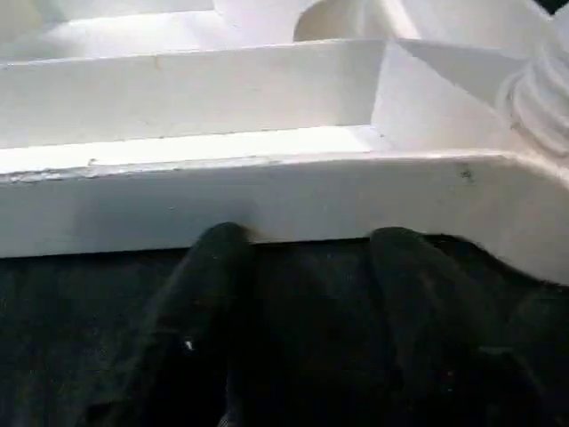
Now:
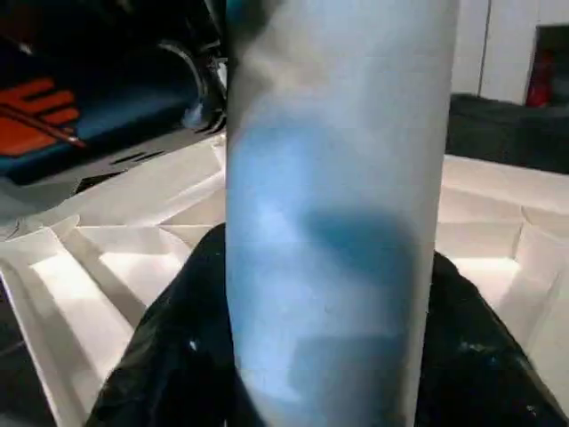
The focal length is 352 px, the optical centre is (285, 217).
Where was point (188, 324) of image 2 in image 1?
moved
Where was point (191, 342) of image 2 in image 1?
moved
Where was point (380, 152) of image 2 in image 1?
out of view
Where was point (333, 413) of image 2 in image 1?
out of view
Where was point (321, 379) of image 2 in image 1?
out of view
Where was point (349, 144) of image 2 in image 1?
out of view
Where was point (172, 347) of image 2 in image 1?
moved
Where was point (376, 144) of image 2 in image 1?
out of view
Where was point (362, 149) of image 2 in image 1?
out of view
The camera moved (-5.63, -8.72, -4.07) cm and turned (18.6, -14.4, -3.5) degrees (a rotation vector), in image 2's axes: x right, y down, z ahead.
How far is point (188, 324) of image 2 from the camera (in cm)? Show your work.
In image 1: it moved, so can't triangulate
Depth by eye: about 6.7 cm
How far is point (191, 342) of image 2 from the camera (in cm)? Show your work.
In image 1: it moved, so can't triangulate
Depth by eye: about 6.5 cm
